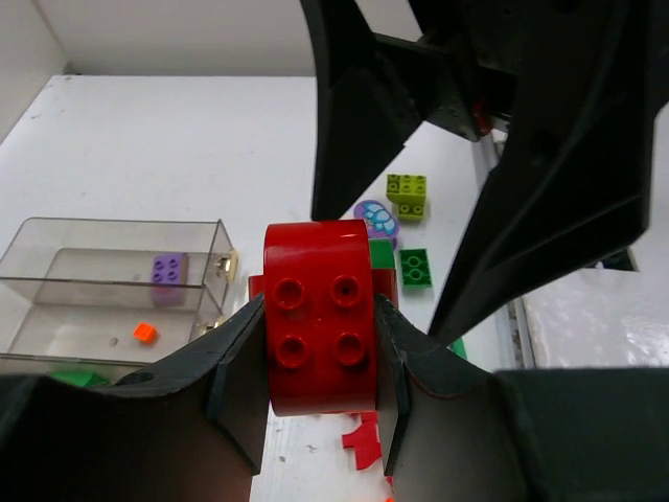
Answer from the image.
> Pick the purple brick located at column 170, row 267 as your reference: is the green brick located at column 414, row 264 to the left or to the right in the frame?
right
> Suppose the fingers open to 60 millimeters. Is the purple brick located at column 170, row 267 narrow enough to slip between them? (Y/N)
Y
